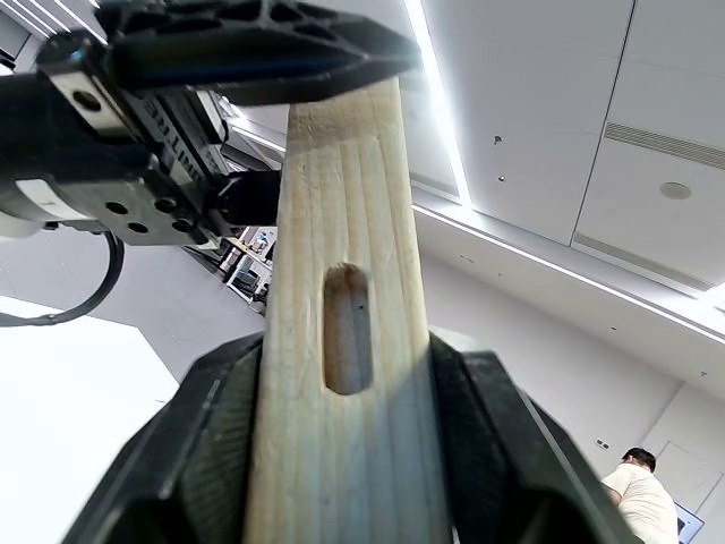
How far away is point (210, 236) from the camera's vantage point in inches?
6.30

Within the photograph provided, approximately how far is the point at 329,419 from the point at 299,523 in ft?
0.065

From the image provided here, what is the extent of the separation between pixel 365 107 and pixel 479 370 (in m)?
0.095

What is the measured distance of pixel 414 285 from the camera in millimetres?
90

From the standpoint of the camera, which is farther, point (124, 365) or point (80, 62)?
point (124, 365)

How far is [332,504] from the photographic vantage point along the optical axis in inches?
2.72

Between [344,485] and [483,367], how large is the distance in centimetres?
3.7

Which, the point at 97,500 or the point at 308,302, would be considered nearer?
the point at 97,500

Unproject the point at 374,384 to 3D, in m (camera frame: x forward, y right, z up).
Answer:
(0.077, 0.004, -0.020)

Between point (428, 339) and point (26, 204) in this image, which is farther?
point (26, 204)

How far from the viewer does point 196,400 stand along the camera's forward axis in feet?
0.205

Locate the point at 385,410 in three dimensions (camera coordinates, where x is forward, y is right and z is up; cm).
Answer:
(7.5, 0.6, -2.4)

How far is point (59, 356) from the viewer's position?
0.546 m

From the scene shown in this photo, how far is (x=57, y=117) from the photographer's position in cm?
13.3

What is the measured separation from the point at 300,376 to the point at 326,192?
0.056 meters

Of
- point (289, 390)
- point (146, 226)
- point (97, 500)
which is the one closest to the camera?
point (97, 500)

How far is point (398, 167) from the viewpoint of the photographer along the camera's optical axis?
0.351 ft

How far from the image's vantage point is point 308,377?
0.257ft

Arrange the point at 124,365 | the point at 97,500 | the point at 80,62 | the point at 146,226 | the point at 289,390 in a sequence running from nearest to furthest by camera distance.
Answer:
the point at 97,500 < the point at 289,390 < the point at 80,62 < the point at 146,226 < the point at 124,365

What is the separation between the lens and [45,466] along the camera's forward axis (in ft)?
1.242

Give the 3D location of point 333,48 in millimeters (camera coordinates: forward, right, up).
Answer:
(96, -7, 70)

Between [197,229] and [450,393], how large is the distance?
0.131m

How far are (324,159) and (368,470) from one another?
0.089 metres
